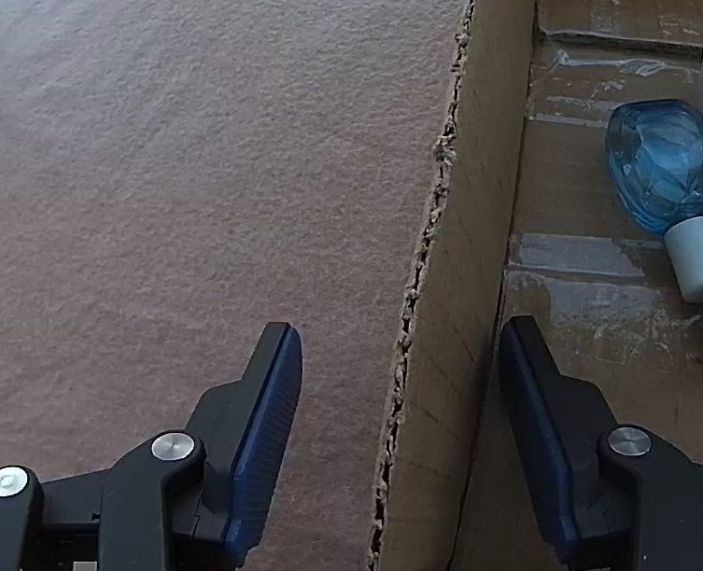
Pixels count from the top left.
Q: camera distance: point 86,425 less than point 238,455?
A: No.
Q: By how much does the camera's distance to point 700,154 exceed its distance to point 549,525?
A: 4.2 centimetres.
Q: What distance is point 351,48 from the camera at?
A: 18.1 centimetres.
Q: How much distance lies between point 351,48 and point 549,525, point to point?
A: 15.8 centimetres.
